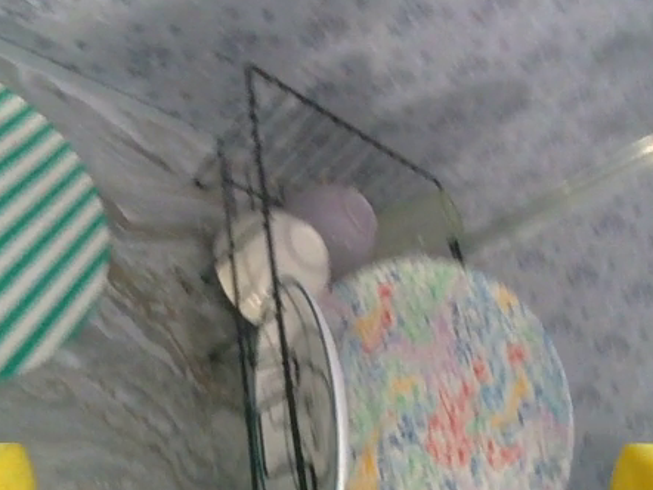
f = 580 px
### Which of the point at 436,319 and the point at 144,112 is at the front, depth-wise?
The point at 436,319.

### Camera distance of the point at 9,112, in inches?
17.4 in.

### Is the point at 624,53 at a shallower depth than the point at 247,489?
No.

### What depth does the camera see the point at 234,170 at, in inches?
25.4 in.

### How much distance lies between the point at 234,170 and the point at 588,71, point to point, in inches?
17.4 in.

### Does the point at 588,71 fall at a range of less than 20 in from the camera?
No.

